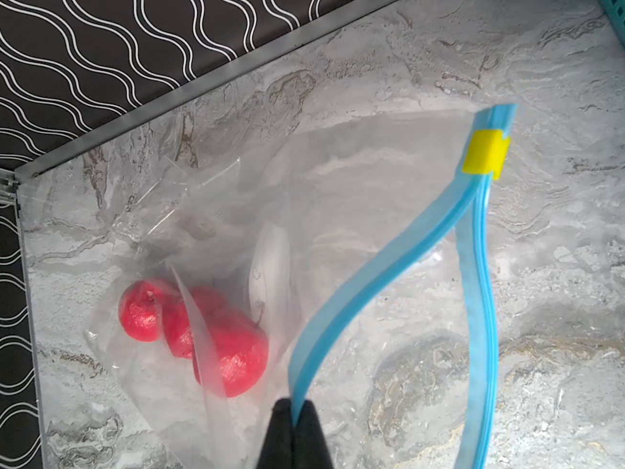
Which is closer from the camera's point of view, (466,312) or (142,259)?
(466,312)

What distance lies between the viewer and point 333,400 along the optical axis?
299 millimetres

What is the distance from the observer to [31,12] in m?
0.280

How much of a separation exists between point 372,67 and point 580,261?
0.806 feet

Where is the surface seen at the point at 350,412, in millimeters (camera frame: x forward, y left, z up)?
(295, -34, -151)

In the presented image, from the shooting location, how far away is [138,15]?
0.312 metres

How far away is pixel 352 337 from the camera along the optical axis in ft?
0.993

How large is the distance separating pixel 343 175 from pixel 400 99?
8.8 centimetres

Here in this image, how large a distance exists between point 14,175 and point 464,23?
23.57 inches

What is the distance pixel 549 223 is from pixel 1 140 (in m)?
0.619

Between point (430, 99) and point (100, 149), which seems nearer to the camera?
point (430, 99)

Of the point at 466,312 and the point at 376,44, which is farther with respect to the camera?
the point at 376,44

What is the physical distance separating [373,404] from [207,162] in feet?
0.937

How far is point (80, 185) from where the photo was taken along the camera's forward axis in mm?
392

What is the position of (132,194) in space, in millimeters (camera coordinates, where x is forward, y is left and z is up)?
(374, 214, 44)

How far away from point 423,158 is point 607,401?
0.754ft

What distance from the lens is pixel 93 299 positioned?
14.47 inches

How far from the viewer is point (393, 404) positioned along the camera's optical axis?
0.288m

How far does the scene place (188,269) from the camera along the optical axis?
0.346m

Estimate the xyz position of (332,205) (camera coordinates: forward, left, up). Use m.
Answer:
(0.322, -0.019, 0.027)

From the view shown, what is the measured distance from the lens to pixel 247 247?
33.5 centimetres

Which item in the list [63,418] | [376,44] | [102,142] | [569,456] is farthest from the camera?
[102,142]

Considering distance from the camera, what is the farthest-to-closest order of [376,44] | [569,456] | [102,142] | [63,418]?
1. [102,142]
2. [63,418]
3. [376,44]
4. [569,456]
